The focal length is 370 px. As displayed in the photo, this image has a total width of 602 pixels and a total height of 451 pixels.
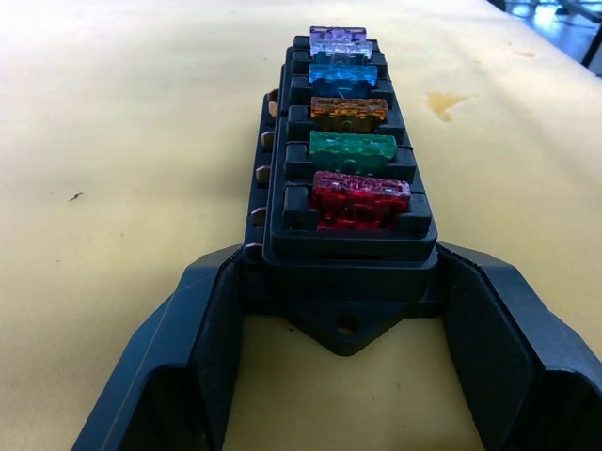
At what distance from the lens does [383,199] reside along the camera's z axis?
3.20 inches

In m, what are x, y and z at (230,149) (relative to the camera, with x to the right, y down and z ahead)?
(-0.026, -0.029, 0.141)

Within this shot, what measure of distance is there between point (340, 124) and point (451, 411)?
78mm

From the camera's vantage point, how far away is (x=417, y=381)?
0.085m

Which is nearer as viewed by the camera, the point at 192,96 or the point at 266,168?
the point at 266,168

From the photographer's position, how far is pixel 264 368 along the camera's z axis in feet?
0.284

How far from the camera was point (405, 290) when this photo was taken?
0.083 meters

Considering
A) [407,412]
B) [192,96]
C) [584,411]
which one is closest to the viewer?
[584,411]

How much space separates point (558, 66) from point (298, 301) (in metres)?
0.227

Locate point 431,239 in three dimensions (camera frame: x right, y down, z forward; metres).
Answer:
(0.028, 0.003, 0.079)

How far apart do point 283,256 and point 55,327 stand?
60 mm

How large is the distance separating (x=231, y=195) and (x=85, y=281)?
49 mm

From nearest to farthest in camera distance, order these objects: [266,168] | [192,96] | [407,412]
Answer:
1. [407,412]
2. [266,168]
3. [192,96]

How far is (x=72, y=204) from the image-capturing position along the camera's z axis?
120mm

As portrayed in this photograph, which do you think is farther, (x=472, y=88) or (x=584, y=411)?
(x=472, y=88)

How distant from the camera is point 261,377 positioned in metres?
0.085

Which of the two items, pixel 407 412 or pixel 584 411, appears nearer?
pixel 584 411

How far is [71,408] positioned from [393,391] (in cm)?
6.9

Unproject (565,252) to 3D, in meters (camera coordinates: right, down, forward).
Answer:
(0.080, 0.008, 0.110)

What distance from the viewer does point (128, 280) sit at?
3.92 inches

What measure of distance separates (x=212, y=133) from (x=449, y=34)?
0.631ft

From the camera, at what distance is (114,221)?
0.376 ft

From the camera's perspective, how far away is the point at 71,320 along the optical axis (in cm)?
9.1
